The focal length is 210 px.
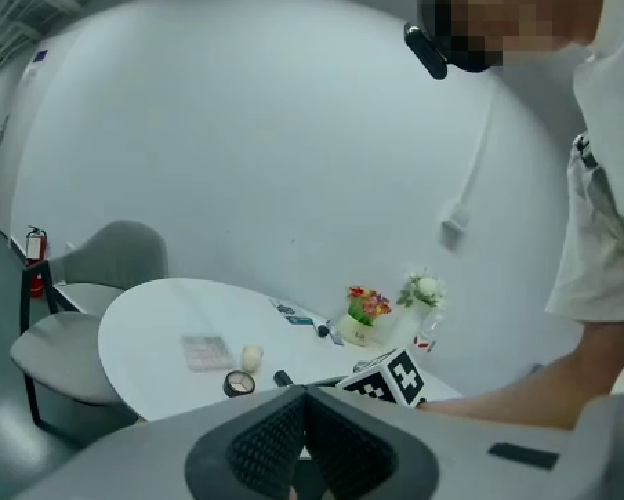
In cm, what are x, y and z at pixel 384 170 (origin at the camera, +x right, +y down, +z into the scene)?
(27.0, -30.1, 75.5)

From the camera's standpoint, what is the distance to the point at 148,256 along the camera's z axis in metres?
0.672

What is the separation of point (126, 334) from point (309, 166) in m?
0.735

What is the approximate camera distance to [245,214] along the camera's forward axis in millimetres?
767

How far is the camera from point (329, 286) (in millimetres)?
775

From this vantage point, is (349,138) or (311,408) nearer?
(311,408)

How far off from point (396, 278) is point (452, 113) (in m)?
0.745

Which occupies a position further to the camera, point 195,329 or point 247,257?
point 247,257

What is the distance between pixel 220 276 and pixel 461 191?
1.035 meters

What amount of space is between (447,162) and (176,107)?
3.811ft

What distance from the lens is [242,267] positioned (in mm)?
775

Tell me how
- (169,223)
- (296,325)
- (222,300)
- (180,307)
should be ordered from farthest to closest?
(169,223) → (296,325) → (222,300) → (180,307)

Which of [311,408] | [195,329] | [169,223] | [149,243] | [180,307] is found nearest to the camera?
[311,408]

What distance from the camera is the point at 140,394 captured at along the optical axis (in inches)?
7.01

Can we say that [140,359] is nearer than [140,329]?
Yes

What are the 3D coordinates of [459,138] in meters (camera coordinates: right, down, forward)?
(0.608, -0.482, 0.744)

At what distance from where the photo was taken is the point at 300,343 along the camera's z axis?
0.518 meters

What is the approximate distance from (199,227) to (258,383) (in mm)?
667

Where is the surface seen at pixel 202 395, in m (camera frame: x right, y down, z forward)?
(-0.159, 0.206, 0.231)

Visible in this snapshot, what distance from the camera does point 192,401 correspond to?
0.214 m

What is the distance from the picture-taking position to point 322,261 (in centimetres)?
77.2

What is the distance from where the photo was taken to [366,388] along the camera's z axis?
0.195 m

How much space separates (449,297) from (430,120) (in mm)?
728
